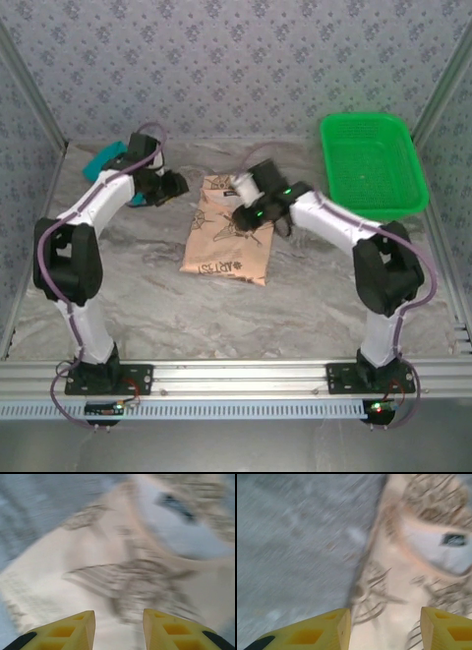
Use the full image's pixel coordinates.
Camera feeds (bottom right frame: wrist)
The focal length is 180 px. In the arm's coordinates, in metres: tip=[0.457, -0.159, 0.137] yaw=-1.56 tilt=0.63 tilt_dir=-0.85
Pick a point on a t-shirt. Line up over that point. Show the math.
T-shirt: at (389, 577)
Going straight down, the gripper lands at: (332, 577)
Offset right in the image: about 0.069 m
Offset up in the image: about -0.008 m
Image right, in the arm's axes = (cos(yaw), sin(yaw)) = (cos(-1.56), sin(-1.56)) = (0.011, -1.000)
Image up, in the arm's axes = (-sin(yaw), cos(yaw)) = (1.000, 0.011)
Move = offset right * image right + offset up * image up = 0.069 * (0.011, -1.000) + (-0.008) * (1.000, 0.011) = (-0.007, -0.069) m
Goal = tip + move = (0.457, -0.159) + (-0.007, -0.069) = (0.450, -0.228) m
Distance to move = sqrt((-0.007)^2 + (-0.069)^2) = 0.069 m
Already lined up (within 0.02 m)? 0.069 >= 0.02, so no
